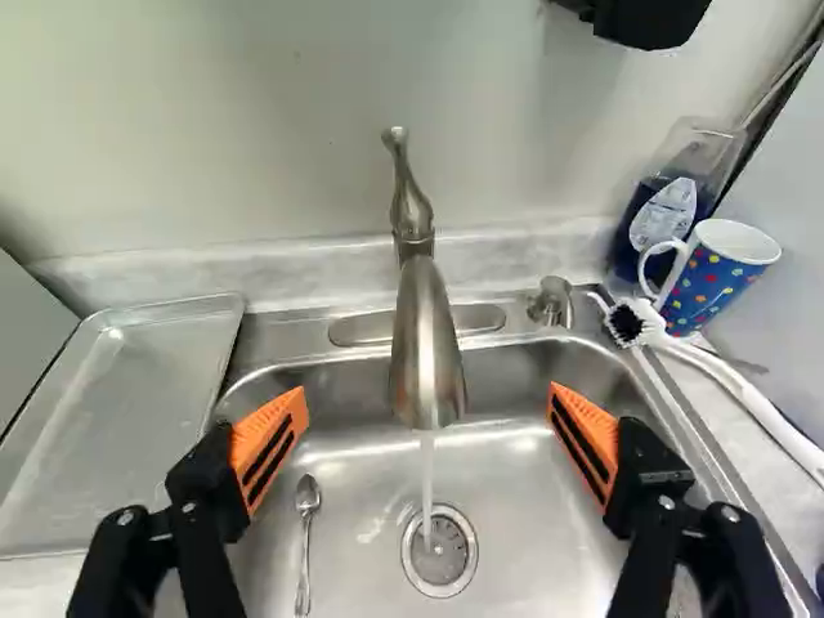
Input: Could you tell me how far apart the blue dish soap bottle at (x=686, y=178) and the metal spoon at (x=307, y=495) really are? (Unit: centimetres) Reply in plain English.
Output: Estimated: 69.0 cm.
